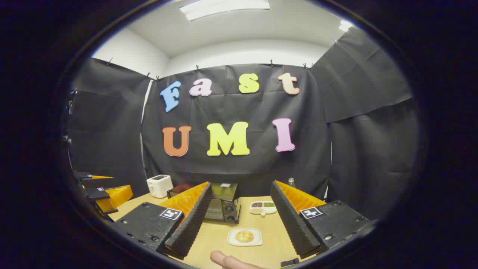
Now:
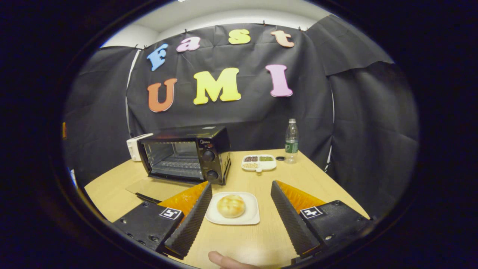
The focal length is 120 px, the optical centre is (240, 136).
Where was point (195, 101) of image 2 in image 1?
[208, 153]
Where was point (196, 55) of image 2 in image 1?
[208, 103]
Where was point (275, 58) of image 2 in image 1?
[281, 109]
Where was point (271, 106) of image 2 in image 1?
[276, 160]
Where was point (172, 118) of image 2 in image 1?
[187, 164]
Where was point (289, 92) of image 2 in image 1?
[292, 147]
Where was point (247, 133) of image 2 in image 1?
[254, 182]
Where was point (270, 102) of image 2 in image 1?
[275, 157]
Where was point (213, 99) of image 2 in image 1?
[225, 152]
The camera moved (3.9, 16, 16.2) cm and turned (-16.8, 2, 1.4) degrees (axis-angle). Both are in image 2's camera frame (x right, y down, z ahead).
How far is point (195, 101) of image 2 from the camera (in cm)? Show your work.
Match in image 1: (208, 153)
Lens distortion: too large to triangulate
Depth ≈ 81.2 cm
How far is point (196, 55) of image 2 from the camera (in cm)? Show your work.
Match in image 1: (208, 103)
Lens distortion: too large to triangulate
Depth ≈ 72.5 cm
